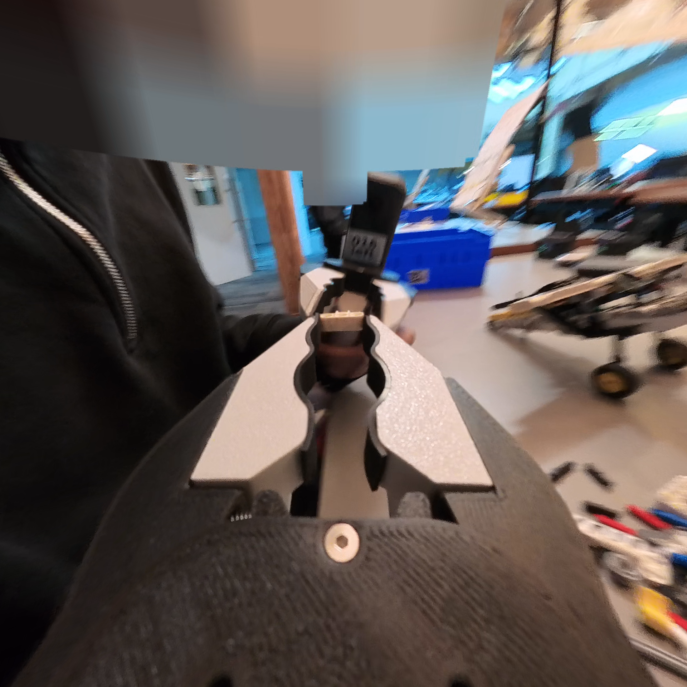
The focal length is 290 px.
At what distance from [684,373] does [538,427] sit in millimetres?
177

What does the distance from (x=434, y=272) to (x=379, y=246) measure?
367mm

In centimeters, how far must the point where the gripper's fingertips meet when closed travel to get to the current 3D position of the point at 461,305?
42.4

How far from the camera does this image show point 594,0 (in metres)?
4.249

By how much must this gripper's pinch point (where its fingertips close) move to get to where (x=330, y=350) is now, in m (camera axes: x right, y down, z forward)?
(-0.012, 0.021, 0.105)

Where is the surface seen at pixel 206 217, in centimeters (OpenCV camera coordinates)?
(-210.3, -194.4, 444.2)

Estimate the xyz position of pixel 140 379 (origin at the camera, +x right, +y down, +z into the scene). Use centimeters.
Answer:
(-13.6, 2.4, 19.4)

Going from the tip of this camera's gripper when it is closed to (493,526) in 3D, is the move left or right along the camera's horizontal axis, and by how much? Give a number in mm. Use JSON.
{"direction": "right", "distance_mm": 29}

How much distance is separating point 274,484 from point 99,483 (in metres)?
0.157

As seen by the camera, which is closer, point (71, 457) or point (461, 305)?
point (71, 457)

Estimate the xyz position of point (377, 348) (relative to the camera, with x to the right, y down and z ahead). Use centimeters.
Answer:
(1.3, 0.2, 10.7)

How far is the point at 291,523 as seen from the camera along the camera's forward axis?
52mm

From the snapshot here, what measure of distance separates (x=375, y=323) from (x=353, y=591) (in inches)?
3.69

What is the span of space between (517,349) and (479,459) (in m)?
0.339

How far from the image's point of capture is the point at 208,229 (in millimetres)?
4477

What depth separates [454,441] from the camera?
72mm

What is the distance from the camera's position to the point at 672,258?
0.936ft

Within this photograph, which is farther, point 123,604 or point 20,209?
point 20,209

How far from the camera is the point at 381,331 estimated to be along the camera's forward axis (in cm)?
11.8

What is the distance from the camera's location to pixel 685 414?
23.0 cm

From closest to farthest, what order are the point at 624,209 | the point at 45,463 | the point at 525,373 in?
the point at 45,463 → the point at 525,373 → the point at 624,209

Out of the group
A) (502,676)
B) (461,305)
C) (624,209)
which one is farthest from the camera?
(624,209)

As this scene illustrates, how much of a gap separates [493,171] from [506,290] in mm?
867

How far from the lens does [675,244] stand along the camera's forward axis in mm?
2651

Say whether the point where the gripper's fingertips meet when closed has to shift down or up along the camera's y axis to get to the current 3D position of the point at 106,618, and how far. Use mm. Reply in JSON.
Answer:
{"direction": "down", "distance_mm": 55}

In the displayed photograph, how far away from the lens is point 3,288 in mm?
137

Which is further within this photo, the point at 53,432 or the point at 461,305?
the point at 461,305
